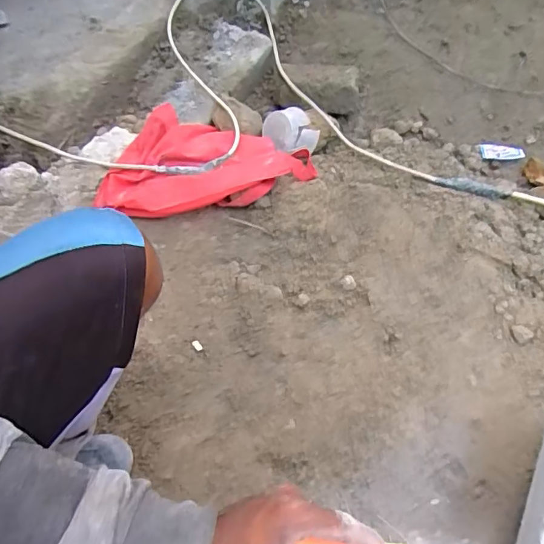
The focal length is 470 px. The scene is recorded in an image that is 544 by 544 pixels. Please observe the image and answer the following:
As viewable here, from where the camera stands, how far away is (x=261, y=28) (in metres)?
1.267

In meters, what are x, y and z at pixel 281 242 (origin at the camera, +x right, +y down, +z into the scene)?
(0.019, -0.056, 0.887)

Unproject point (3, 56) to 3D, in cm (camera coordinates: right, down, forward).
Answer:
(-63.3, -50.9, 112.8)

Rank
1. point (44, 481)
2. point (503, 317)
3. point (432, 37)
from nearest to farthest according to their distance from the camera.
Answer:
point (44, 481) < point (503, 317) < point (432, 37)

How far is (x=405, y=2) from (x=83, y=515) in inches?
52.44

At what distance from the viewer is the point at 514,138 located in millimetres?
1031

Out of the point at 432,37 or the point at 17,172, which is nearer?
the point at 17,172

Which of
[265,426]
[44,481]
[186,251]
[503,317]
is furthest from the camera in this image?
[186,251]

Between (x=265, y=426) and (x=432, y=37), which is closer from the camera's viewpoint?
(x=265, y=426)

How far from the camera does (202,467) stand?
68.5 cm

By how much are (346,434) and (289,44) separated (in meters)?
0.956

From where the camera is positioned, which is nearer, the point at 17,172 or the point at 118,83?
the point at 17,172

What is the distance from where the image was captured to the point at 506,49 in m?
1.142

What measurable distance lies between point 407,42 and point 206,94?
1.682 ft

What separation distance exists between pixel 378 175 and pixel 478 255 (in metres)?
0.256

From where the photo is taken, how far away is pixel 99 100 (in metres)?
1.055

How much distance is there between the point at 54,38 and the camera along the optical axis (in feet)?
3.749

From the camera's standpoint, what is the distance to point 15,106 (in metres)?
0.990

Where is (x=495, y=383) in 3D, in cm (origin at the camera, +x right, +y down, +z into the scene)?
(34.3, 17.1, 72.1)

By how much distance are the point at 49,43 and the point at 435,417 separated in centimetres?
117.0

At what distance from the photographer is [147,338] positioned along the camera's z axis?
79.7 cm

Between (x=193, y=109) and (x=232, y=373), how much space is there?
64.9 cm

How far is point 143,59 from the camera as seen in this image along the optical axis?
1111 millimetres
